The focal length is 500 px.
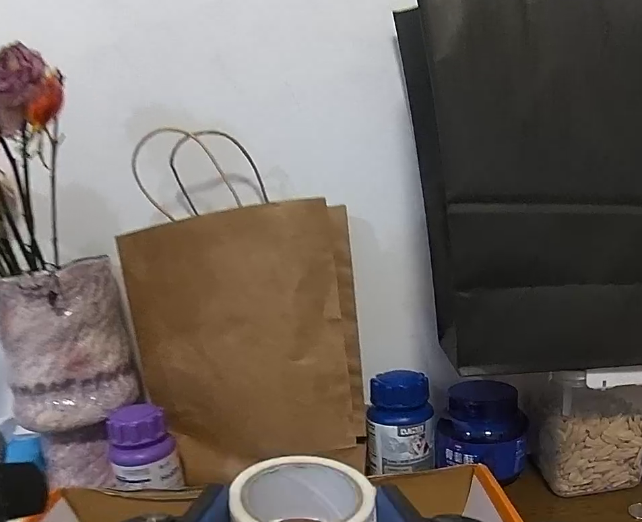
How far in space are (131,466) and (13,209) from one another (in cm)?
25.9

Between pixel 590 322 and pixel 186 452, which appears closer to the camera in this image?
pixel 590 322

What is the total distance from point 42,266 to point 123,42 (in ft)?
0.85

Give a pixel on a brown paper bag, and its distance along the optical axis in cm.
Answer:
(248, 330), 41.3 cm

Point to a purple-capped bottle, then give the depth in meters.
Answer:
[143, 448], 0.385 meters

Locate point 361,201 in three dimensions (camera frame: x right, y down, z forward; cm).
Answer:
(3.8, -5.7, 47.3)

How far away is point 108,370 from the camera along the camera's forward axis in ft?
1.37

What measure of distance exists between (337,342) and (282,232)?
0.337ft

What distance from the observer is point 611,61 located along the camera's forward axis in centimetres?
33.5

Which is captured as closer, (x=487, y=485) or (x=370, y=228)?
(x=487, y=485)

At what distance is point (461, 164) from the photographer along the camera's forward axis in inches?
14.01

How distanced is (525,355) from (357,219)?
20.2 cm

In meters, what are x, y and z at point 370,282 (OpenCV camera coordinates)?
(0.047, 0.020, 0.479)

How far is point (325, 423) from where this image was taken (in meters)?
0.41

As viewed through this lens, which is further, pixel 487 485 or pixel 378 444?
pixel 378 444

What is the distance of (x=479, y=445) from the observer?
395 mm

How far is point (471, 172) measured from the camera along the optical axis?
35.5 centimetres

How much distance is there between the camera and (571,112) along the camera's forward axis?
34.5cm

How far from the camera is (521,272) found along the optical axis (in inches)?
13.85
